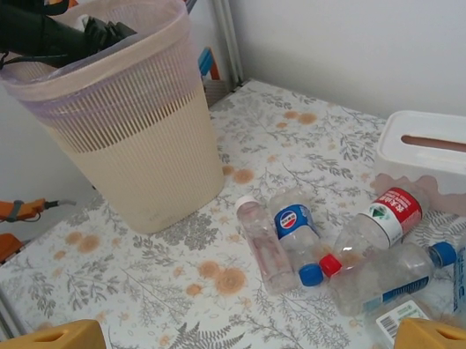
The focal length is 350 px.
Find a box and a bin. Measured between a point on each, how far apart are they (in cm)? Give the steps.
Box: at (454, 154), depth ≈ 47.8 cm
Bin: at (133, 132), depth ≈ 45.5 cm
Gap in the image plane ≈ 43.8 cm
Depth gap = 47.8 - 45.5 = 2.3 cm
Straight-line distance = √(gap in the image plane² + depth gap²) = √(43.8² + 2.3²) = 43.9 cm
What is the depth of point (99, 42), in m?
0.421
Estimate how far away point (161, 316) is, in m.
0.498
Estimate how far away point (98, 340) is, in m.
0.092
